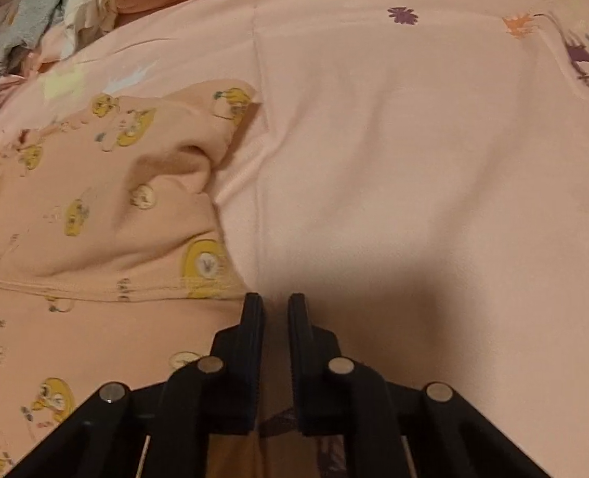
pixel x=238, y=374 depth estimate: 7.7 cm
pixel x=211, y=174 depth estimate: 15.7 cm
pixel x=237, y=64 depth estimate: 20.1 cm
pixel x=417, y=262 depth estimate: 12.1 cm
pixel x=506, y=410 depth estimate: 8.8 cm
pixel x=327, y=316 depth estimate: 11.8 cm
